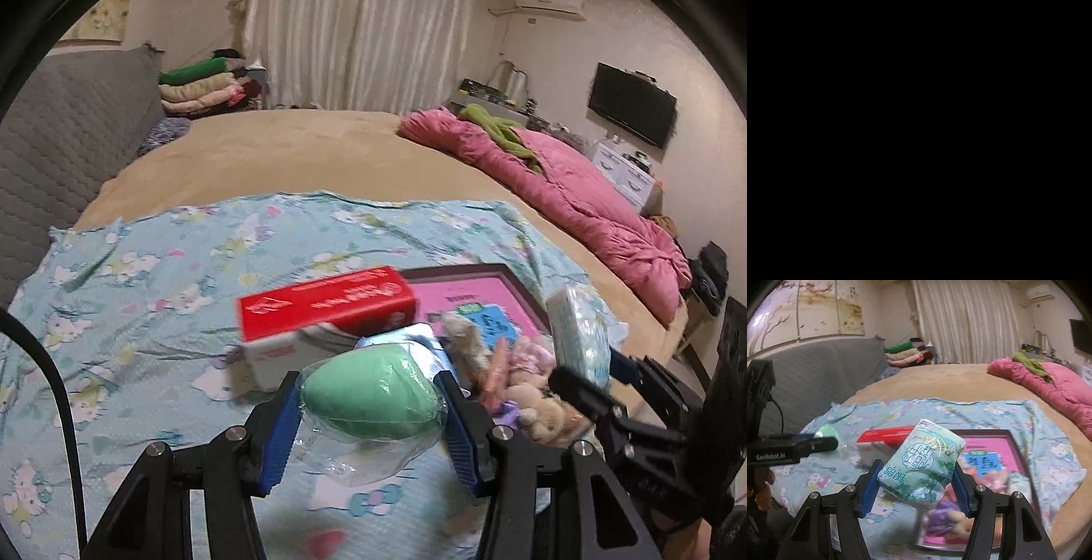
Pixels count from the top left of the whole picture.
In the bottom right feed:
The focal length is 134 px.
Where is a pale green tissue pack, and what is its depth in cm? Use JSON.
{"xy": [922, 465], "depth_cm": 9.3}
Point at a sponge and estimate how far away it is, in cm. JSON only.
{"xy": [825, 432], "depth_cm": 14.7}
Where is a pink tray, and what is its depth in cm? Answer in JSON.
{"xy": [995, 444], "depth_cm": 32.7}
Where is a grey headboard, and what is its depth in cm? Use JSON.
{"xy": [818, 368], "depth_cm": 68.8}
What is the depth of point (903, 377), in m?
1.213
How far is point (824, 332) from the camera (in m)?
0.815
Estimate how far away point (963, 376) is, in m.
0.983
